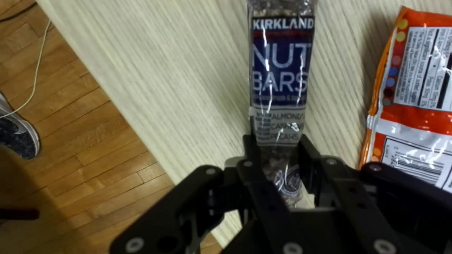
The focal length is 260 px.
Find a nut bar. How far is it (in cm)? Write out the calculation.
Pixel: (280, 77)
Edge pixels: (249, 103), (305, 103)
Size in the image = 305 − 249 = 56 px
Actual size ≈ 3.2 cm
Distance from the camera = focal length × actual size ÷ size in the image = 260 × 3.2 ÷ 56 = 14.9 cm
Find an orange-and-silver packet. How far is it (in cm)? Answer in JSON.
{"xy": [417, 99], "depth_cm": 15.1}
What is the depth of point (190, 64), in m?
0.18
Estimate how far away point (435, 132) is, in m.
0.15
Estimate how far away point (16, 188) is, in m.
1.13
